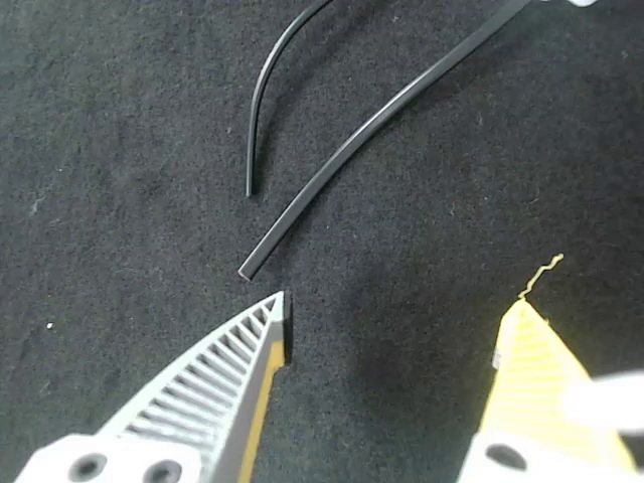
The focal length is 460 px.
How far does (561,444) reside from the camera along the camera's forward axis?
8.0 cm

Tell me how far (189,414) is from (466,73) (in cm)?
13.6

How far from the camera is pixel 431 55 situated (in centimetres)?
16.1

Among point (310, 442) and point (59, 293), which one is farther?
point (59, 293)

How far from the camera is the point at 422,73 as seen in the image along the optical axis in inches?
6.26

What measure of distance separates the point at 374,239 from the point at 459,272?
0.095 feet

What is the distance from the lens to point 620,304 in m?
0.131

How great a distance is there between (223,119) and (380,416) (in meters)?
0.122

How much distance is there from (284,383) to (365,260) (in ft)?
0.163

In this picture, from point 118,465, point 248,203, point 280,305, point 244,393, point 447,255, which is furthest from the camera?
point 248,203

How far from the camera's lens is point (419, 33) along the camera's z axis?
16.4 cm

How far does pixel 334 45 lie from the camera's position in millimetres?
173

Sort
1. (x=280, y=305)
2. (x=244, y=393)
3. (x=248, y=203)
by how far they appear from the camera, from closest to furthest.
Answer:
(x=244, y=393), (x=280, y=305), (x=248, y=203)

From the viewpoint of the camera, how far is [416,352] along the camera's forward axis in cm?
14.4

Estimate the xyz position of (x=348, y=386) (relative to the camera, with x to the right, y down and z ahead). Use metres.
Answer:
(0.012, 0.048, 0.147)

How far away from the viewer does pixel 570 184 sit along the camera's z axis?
140mm

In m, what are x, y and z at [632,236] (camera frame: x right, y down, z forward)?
(0.093, 0.000, 0.133)

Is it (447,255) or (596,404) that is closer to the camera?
(596,404)

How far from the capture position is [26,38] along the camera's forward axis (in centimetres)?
22.1

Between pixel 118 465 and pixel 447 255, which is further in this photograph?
pixel 447 255

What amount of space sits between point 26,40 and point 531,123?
229mm

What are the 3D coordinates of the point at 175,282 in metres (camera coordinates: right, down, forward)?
(-0.051, 0.017, 0.173)
